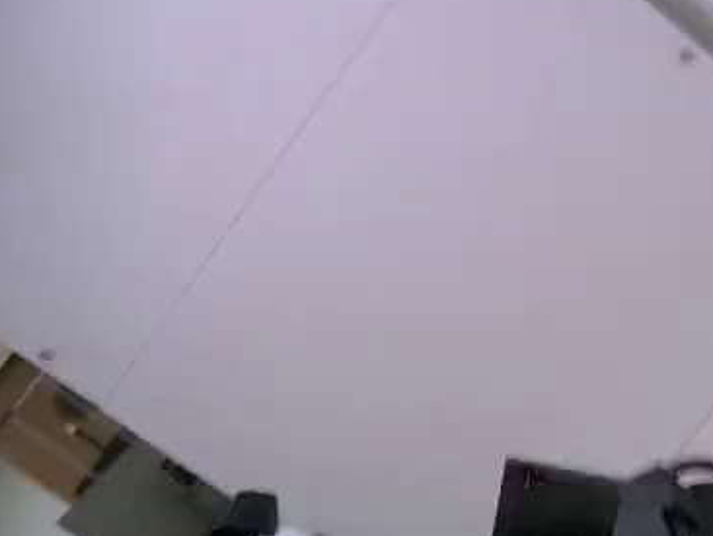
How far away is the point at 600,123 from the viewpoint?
86.6cm

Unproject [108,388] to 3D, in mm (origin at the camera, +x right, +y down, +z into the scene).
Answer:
(-288, 143, 937)

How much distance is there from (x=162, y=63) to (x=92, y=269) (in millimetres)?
246

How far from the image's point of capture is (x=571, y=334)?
0.893 metres

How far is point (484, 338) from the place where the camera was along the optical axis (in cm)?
90.1

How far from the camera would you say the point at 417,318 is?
90.3cm

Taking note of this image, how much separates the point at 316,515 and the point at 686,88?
677 millimetres

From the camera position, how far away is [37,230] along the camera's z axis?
92.1cm

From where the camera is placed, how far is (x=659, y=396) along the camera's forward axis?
0.892 metres

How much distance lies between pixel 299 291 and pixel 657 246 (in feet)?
1.402

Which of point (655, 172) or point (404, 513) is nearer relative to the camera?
point (655, 172)

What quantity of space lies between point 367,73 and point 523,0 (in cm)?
19.3

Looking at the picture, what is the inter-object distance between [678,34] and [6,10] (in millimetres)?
745

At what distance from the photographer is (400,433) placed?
3.021ft

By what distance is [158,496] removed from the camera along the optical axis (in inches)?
66.95

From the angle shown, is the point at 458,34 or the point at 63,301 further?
the point at 63,301

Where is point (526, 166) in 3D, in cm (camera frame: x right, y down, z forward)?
(19.8, -11.7, 87.7)

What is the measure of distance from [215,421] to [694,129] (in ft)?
2.180

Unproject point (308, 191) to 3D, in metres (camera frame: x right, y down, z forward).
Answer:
(-0.052, -0.086, 0.896)

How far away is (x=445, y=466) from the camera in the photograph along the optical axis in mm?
922
